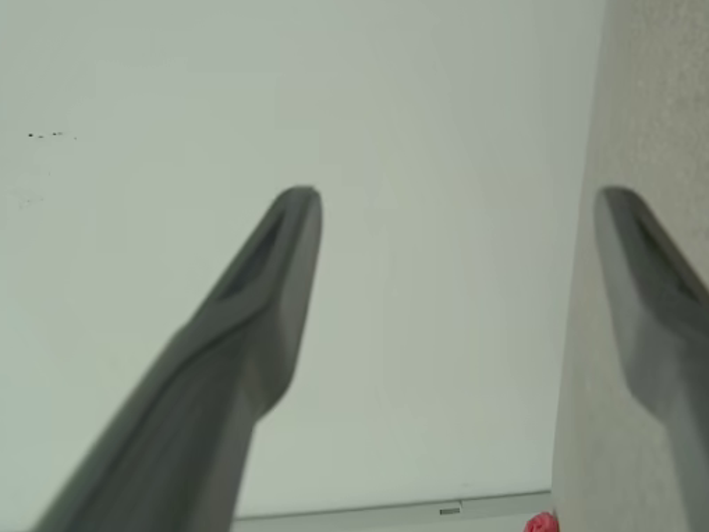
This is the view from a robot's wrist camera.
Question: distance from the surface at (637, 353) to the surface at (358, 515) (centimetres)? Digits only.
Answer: 119.9

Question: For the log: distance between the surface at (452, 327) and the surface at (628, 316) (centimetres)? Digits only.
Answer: 82.7

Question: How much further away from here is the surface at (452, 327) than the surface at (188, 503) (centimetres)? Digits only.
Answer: 83.2

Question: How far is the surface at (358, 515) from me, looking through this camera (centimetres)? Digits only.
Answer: 121.1

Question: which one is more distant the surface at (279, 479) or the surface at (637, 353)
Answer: surface at (279, 479)

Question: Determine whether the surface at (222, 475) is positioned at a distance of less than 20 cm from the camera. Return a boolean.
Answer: True

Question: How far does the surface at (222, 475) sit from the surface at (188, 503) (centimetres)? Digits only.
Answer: 0.8

